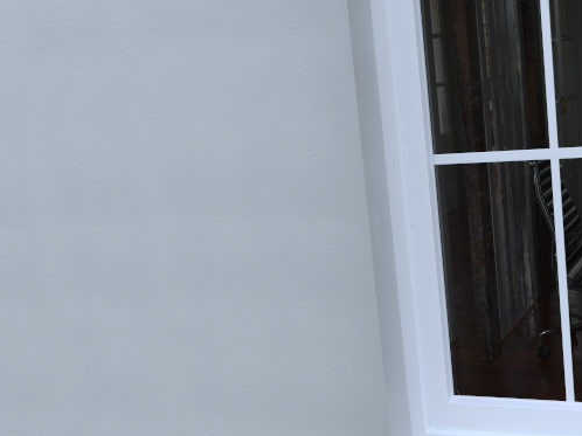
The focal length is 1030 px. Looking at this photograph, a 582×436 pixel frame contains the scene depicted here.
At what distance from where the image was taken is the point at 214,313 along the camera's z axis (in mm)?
2772

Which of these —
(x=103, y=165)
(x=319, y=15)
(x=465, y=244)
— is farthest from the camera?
(x=465, y=244)

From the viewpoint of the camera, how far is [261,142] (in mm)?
2603

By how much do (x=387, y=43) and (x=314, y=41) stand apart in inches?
10.8

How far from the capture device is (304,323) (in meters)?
2.65

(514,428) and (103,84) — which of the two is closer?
(514,428)

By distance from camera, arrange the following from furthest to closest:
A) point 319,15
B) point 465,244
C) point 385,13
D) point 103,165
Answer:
point 465,244 → point 103,165 → point 319,15 → point 385,13

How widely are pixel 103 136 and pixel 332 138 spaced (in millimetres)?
682

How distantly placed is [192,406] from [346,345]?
526 millimetres

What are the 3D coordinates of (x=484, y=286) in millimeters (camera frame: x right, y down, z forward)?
(971, 346, 5171)

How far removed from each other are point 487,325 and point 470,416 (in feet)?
9.53

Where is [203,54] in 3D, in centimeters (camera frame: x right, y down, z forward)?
(-22, -41, 263)

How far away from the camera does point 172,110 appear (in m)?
2.70

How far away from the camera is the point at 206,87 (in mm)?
2644

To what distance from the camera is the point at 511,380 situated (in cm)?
493

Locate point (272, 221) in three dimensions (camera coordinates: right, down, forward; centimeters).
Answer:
(-5, 1, 263)

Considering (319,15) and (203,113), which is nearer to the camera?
(319,15)

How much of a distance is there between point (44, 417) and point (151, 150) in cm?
94

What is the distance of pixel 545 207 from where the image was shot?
16.2ft

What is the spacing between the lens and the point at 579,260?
17.2 feet

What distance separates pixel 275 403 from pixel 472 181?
2618 millimetres

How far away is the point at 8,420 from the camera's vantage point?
319 centimetres

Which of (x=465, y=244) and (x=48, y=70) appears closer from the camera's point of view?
(x=48, y=70)
